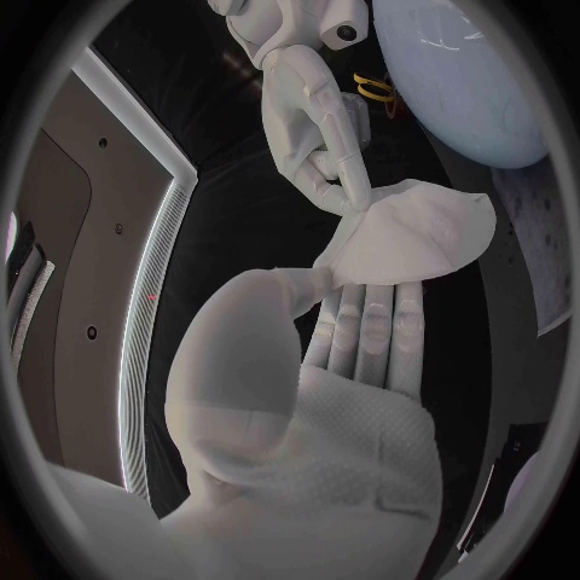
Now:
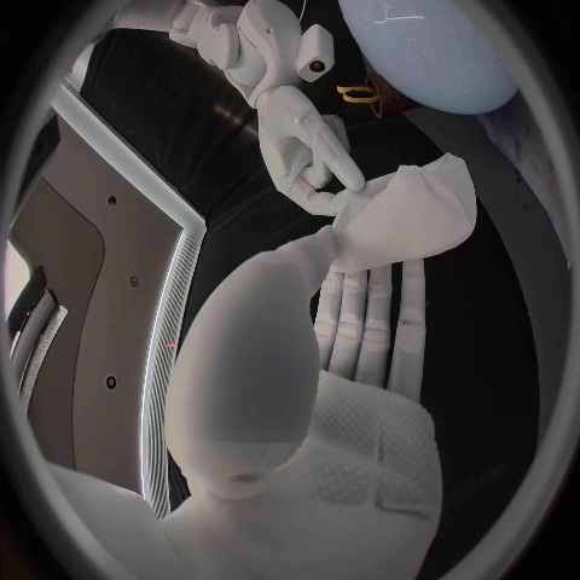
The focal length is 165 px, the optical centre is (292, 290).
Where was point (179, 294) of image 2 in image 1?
[164, 243]
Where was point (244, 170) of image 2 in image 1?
[244, 127]
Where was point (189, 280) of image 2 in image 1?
[175, 231]
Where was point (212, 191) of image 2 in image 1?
[208, 143]
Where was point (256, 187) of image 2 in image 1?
[254, 147]
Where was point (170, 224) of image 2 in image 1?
[161, 171]
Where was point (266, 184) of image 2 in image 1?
[265, 147]
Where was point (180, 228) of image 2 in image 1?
[171, 177]
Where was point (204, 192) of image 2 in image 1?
[200, 143]
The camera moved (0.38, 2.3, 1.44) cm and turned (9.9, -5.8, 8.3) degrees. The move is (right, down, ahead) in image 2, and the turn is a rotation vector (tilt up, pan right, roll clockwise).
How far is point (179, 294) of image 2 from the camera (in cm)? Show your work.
Same point in image 1: (164, 243)
Lens distortion: too large to triangulate
Estimated depth ≈ 119.7 cm
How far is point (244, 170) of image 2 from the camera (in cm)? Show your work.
Same point in image 1: (244, 127)
Lens distortion: too large to triangulate
Estimated depth ≈ 115.5 cm
